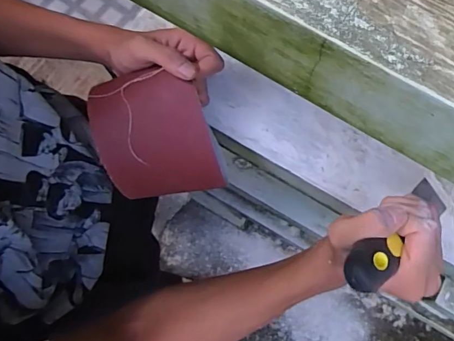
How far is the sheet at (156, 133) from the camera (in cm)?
42.4
